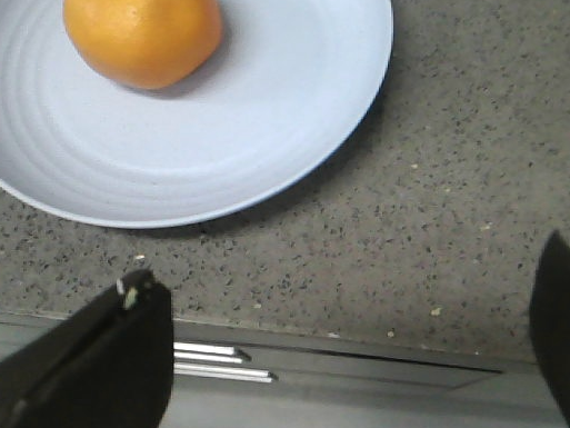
If a vertical line through the gripper splits the frame and I delete the piece lacking the orange at (x=143, y=22), is it the left or right piece that gets deleted?
Answer:
right
If a right-to-left scan line sweeps across the photo, does it pass the gripper after or before the orange at (x=143, y=22)?
Answer:
before
